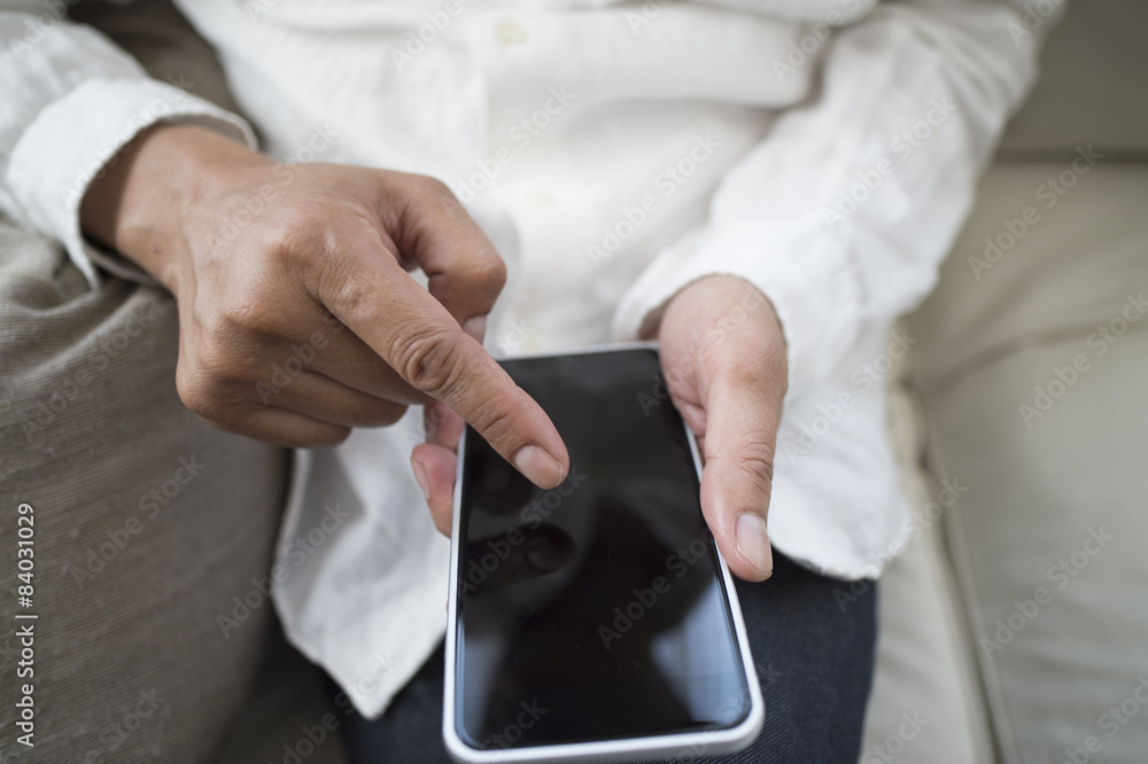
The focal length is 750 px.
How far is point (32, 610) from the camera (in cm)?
21.2
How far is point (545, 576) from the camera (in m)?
0.213
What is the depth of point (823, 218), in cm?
29.2
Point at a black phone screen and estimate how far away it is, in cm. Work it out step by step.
Position in the image: (594, 575)
Edges: (587, 740), (597, 355)
Size in pixels = sqrt((597 - 587)^2 + (740 - 355)^2) = 385 px
Actual size ≈ 10.8 cm
Distance from the camera = focal length * actual size / size in pixels = 750 * 10.8 / 385 = 21.0 cm
